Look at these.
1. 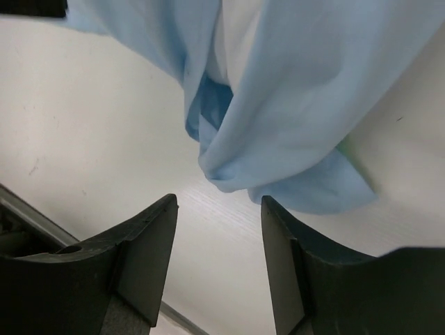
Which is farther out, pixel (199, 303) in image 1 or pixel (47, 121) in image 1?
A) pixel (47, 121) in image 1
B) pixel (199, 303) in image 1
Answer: A
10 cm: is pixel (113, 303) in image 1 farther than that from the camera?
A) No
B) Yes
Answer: A
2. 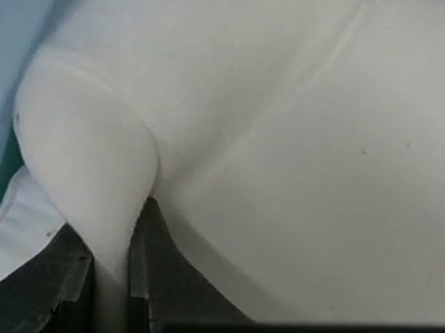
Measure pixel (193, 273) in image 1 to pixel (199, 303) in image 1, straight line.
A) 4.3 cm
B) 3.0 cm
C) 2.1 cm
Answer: A
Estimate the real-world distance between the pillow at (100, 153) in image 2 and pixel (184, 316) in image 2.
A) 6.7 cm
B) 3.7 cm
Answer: A
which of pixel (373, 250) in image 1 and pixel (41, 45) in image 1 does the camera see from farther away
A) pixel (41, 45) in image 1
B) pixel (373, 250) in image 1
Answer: A
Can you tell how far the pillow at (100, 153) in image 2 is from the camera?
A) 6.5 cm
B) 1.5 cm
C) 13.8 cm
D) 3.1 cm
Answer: C
